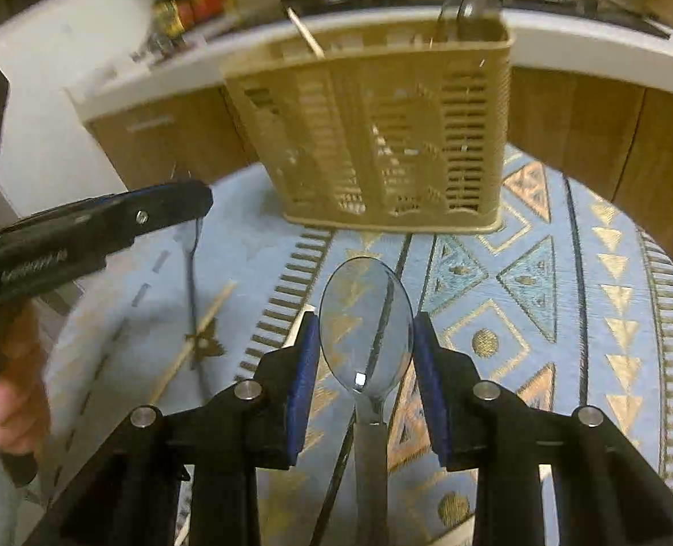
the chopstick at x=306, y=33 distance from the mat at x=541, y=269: 244 mm
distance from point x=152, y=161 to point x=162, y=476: 710 mm
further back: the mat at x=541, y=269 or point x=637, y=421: the mat at x=541, y=269
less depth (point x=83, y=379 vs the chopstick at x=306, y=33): the chopstick at x=306, y=33
